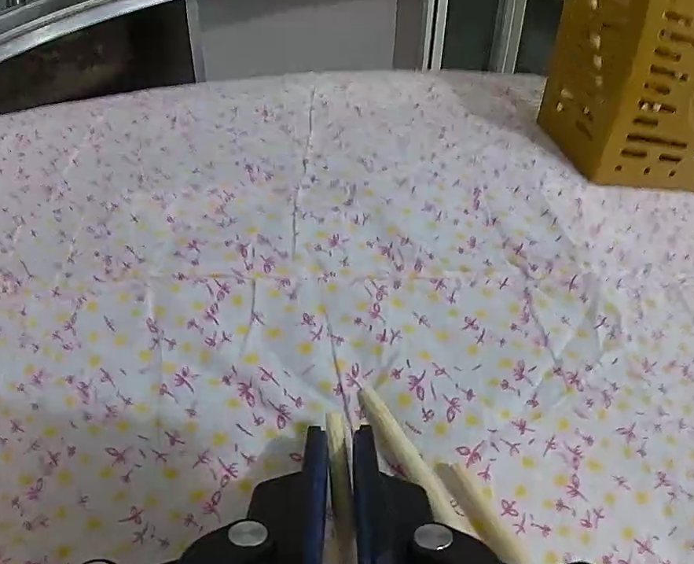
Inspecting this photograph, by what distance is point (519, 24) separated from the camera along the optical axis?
1188 mm

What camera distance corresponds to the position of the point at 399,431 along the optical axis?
13.6 centimetres

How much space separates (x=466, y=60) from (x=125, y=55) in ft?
3.00

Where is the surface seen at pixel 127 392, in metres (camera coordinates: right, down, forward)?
(-0.070, 0.034, 0.141)

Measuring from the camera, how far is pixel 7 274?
177 millimetres

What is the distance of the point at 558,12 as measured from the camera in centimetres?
108.2

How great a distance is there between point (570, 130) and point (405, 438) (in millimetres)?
217

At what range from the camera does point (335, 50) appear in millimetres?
1014

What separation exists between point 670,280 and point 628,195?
70 mm

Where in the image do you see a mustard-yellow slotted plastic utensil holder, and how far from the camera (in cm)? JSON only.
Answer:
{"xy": [668, 73], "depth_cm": 19.8}

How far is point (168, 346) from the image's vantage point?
0.15 meters

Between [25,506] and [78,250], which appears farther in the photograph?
[78,250]

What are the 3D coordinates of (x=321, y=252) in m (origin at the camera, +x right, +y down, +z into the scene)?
(-0.010, -0.012, 0.187)

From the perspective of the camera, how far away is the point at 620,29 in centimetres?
19.5

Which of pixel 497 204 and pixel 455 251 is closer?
pixel 455 251

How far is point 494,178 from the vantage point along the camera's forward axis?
23.0cm

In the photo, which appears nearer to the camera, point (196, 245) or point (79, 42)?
point (196, 245)
